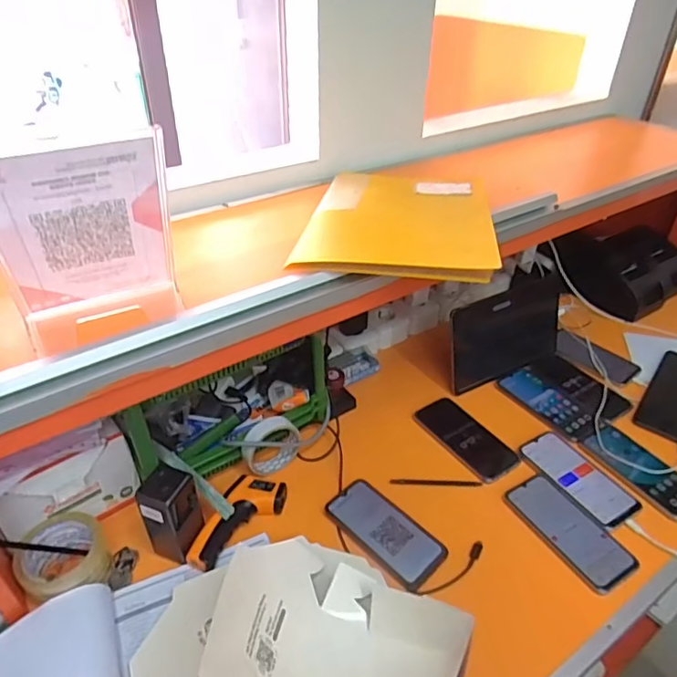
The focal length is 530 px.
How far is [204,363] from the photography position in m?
0.561

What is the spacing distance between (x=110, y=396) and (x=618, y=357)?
93.8 centimetres

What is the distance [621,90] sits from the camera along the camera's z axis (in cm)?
125.6

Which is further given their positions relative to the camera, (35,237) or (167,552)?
(167,552)

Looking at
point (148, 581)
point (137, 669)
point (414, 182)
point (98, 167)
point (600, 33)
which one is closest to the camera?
point (98, 167)

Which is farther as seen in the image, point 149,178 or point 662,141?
point 662,141

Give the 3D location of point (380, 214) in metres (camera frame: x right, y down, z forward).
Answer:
(0.060, -0.174, 0.752)

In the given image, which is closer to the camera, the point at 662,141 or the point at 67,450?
the point at 67,450

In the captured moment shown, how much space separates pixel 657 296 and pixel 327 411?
0.768 meters

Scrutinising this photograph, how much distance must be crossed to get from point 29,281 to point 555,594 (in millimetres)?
688

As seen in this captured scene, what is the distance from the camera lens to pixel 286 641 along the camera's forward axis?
540 millimetres

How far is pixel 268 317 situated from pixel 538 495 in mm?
474

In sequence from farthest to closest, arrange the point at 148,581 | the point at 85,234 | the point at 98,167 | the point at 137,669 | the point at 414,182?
the point at 414,182, the point at 148,581, the point at 137,669, the point at 85,234, the point at 98,167

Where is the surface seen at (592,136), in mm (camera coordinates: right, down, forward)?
(615, -489, 1293)

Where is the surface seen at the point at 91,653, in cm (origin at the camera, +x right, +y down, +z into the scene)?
(-26.2, 33.5, 56.8)

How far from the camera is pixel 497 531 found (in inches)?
28.07

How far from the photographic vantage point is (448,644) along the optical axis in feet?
1.816

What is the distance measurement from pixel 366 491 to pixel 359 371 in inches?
9.72

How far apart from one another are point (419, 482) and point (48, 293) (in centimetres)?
54.8

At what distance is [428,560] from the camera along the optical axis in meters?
0.680

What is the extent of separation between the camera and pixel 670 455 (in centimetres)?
82.9

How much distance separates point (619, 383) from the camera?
38.01 inches

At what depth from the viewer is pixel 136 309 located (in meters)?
0.590
